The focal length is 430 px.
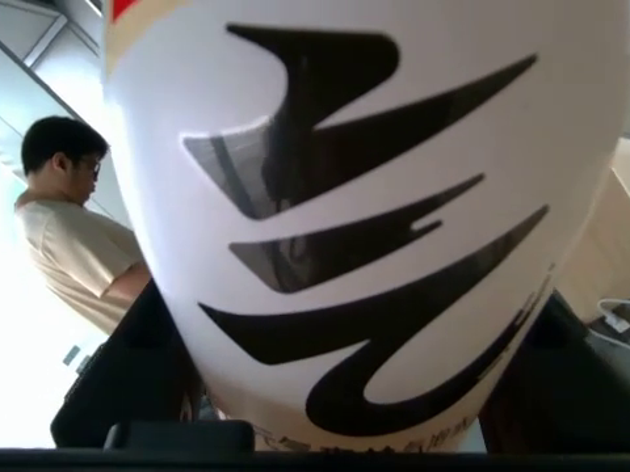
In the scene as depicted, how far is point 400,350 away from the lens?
0.063 metres

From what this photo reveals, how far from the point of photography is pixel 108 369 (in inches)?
2.93

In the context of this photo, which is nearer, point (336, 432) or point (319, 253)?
point (319, 253)

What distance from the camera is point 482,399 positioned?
0.262 ft

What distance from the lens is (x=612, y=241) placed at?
123.0 centimetres

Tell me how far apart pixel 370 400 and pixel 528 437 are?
0.095ft

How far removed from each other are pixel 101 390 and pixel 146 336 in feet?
0.046

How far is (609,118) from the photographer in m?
0.054

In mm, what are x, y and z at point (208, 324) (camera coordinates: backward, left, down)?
(-66, 16, 14)

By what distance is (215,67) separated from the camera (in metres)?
0.046

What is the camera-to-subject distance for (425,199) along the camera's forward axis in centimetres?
5.1

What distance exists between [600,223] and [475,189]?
1.400 meters

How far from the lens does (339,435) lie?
0.076 m

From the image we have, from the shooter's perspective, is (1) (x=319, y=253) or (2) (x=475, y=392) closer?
(1) (x=319, y=253)

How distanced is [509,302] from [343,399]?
2.9cm

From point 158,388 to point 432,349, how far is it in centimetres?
4.5

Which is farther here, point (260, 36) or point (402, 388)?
point (402, 388)

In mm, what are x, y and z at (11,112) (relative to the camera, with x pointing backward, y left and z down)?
(-1806, 1309, -535)

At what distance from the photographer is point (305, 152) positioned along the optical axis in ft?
0.157

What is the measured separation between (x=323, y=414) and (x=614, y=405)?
47 millimetres

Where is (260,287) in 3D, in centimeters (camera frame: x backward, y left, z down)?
(-5.8, 0.7, 0.7)
